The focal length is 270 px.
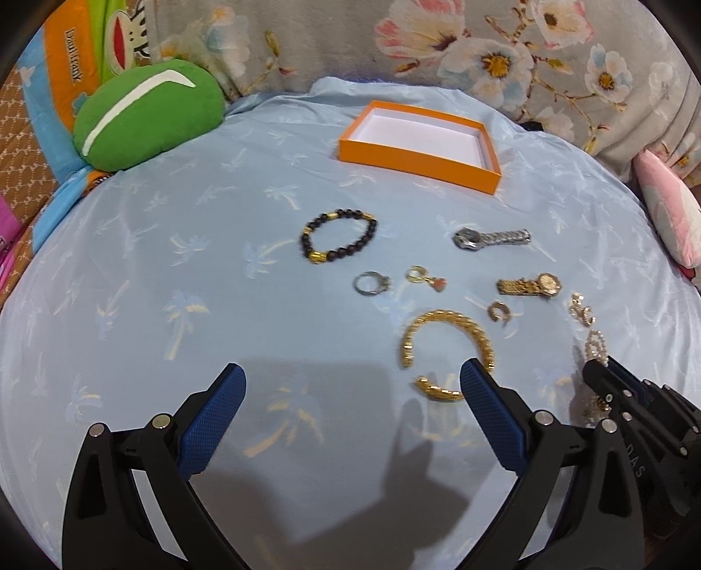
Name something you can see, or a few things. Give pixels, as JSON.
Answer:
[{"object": "gold bangle", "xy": [447, 355]}]

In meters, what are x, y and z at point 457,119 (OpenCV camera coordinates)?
(0.191, -0.296, 0.389)

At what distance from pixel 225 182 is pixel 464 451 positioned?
341 millimetres

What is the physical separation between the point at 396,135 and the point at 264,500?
1.529ft

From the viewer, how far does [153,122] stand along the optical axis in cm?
33.9

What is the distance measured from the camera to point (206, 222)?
0.756 ft

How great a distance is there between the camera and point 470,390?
0.10 meters

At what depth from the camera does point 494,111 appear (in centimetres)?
40.6

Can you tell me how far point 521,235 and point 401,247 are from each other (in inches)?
5.11

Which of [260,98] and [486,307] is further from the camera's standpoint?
[260,98]

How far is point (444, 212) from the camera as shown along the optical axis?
252 millimetres

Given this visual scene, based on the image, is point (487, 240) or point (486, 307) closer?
point (486, 307)

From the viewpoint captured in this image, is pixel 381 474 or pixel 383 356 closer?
pixel 381 474

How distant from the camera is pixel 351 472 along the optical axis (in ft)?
0.36

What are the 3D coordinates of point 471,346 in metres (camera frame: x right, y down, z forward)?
(0.077, 0.039, 0.157)

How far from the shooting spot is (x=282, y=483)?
0.10m

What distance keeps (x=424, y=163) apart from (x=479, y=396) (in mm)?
274

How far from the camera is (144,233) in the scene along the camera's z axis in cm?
22.0
